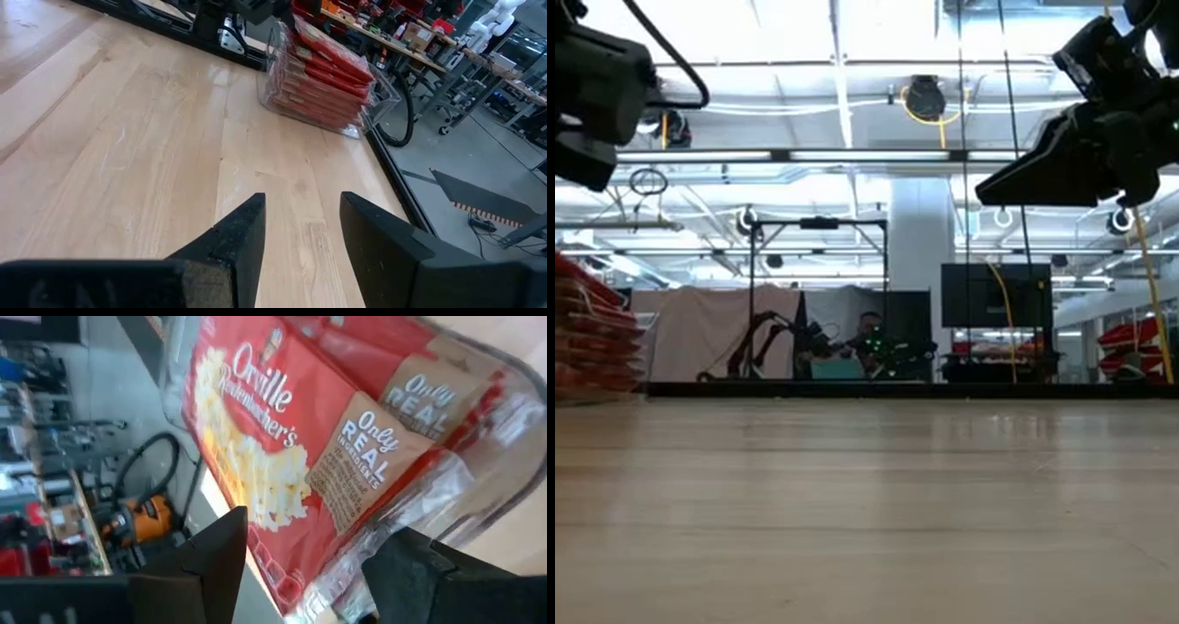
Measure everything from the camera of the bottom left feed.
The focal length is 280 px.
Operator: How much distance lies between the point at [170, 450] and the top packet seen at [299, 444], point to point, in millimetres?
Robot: They're about 2670 millimetres apart.
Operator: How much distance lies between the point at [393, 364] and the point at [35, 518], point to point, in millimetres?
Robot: They're about 4102 millimetres apart.
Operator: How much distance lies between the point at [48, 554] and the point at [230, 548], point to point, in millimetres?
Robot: They're about 3922 millimetres apart.
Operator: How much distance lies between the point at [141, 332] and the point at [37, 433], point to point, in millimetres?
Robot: They're about 1594 millimetres apart.
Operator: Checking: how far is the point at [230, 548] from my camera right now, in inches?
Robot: The camera is 3.1 inches from the point at [230, 548].
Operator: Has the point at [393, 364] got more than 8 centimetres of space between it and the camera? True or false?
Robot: true
